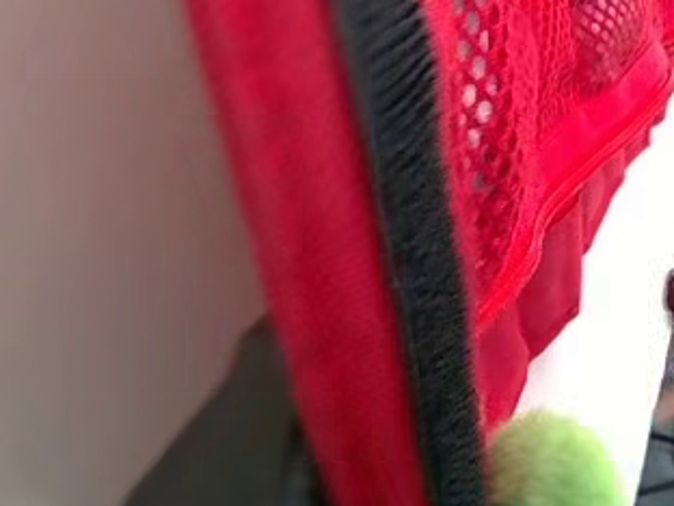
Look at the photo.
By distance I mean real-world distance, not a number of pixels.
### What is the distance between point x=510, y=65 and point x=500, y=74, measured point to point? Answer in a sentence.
The actual distance between point x=510, y=65 and point x=500, y=74 is close to 3 mm.

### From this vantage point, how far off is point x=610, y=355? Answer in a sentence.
As far as I can tell, point x=610, y=355 is 275 mm from the camera.

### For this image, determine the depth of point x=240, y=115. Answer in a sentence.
Seen from the camera, point x=240, y=115 lies at a depth of 62 mm.

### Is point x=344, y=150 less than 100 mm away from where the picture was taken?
Yes

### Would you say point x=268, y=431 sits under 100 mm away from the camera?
Yes

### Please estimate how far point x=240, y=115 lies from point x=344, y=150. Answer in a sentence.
The vector from point x=240, y=115 to point x=344, y=150 has a length of 8 mm.

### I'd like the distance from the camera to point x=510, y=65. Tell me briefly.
The photo places point x=510, y=65 at a depth of 113 mm.

